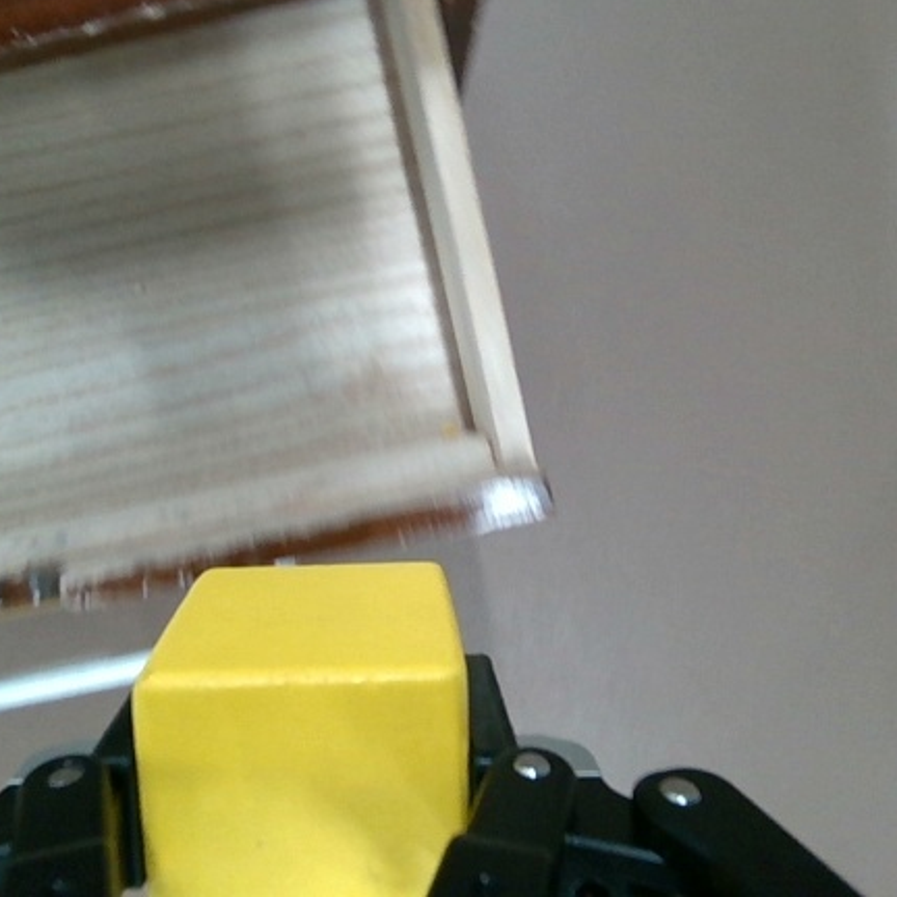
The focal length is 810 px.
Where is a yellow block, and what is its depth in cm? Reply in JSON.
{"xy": [300, 698], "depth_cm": 11.7}
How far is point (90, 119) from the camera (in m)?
0.290
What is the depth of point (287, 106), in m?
0.288
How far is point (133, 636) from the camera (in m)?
0.410
